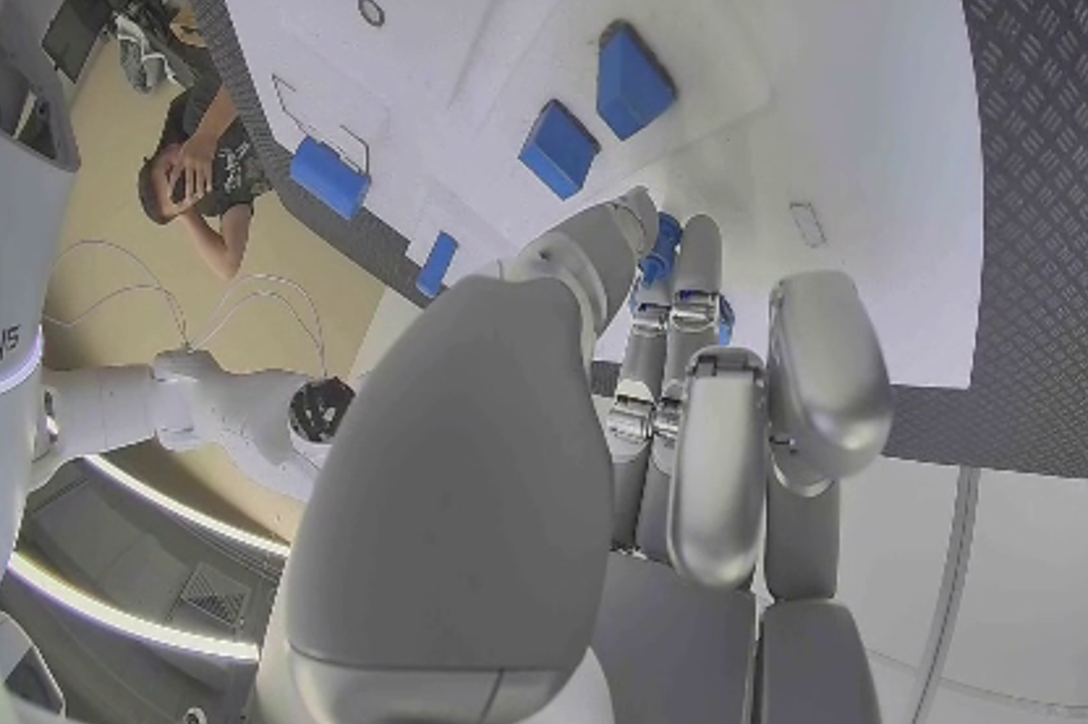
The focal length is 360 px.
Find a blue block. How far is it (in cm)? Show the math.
Pixel: (634, 87)
Edges: (599, 48), (653, 119)
Apparent size = sqrt((653 - 599)^2 + (119 - 48)^2) = 89 px
Actual size ≈ 2.1 cm
Distance from the camera = focal length * actual size / apparent size = 360 * 2.1 / 89 = 8.5 cm
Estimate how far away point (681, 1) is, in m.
0.066
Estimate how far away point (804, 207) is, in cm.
10.4
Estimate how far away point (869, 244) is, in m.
0.099
